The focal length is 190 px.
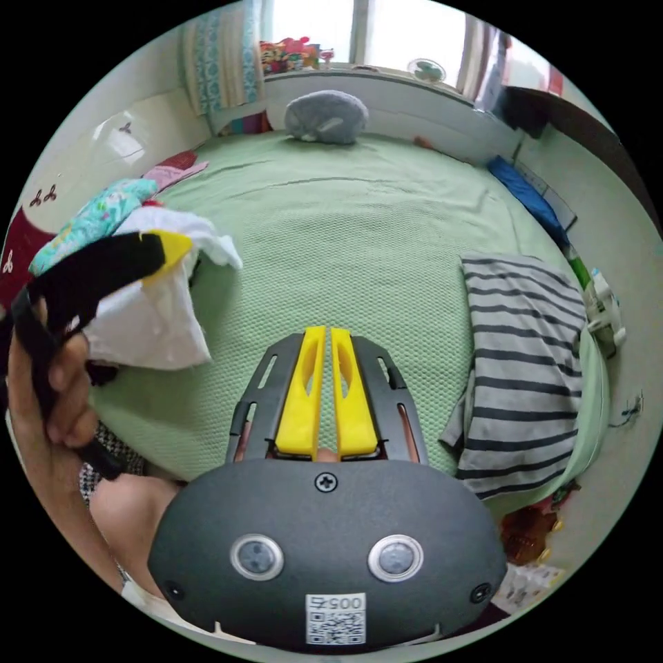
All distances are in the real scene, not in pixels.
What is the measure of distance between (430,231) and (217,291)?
1.437 feet

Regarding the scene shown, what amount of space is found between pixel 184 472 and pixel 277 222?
482mm

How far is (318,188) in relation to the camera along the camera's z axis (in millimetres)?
418

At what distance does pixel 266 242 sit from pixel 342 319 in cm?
21.8

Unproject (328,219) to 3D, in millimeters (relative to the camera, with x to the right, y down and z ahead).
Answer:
(-11, -236, 354)

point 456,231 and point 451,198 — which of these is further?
point 451,198

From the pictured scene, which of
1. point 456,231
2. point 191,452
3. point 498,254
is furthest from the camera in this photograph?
point 456,231

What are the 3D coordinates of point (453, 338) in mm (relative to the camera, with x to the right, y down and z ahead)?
(175, 4, 250)

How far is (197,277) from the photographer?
0.295 meters

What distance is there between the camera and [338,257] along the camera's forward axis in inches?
12.41

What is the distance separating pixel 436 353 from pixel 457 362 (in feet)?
0.115

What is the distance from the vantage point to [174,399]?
0.225m

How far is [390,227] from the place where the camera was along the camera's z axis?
1.154ft

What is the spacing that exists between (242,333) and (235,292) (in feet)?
0.251

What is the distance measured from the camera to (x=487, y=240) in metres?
0.355

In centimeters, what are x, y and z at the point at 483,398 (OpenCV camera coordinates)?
(16.9, 7.1, 17.2)

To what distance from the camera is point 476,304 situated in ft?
0.767

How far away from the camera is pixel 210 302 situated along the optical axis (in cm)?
27.8

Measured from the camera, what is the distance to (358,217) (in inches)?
14.17

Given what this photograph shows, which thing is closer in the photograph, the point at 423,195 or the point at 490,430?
the point at 490,430

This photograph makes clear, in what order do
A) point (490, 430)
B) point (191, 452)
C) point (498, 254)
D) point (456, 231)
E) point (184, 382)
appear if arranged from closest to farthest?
point (490, 430) < point (191, 452) < point (184, 382) < point (498, 254) < point (456, 231)

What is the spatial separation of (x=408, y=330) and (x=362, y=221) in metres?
0.251
